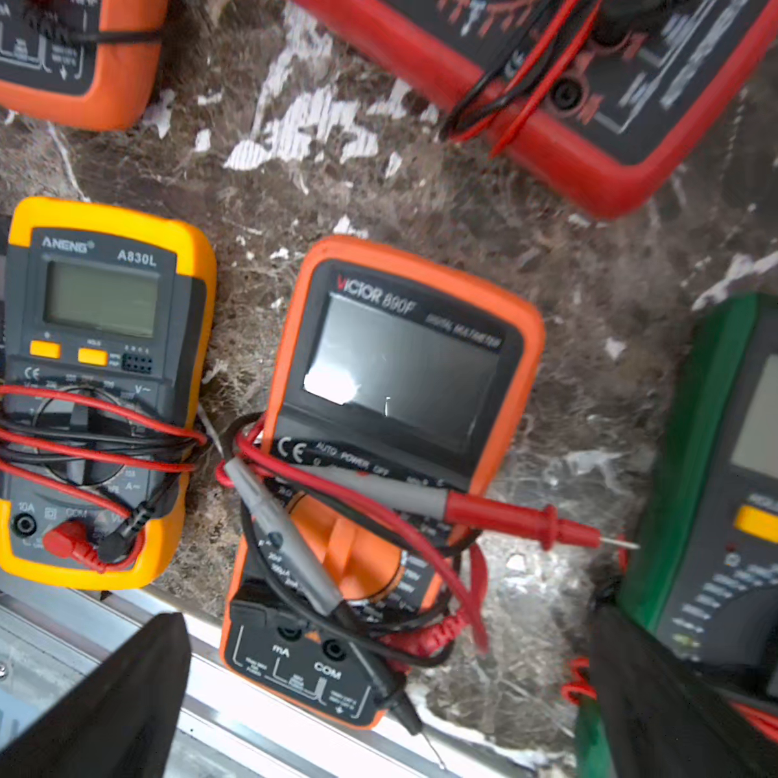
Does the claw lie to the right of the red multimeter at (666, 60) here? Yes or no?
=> no
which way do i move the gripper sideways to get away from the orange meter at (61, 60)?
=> right
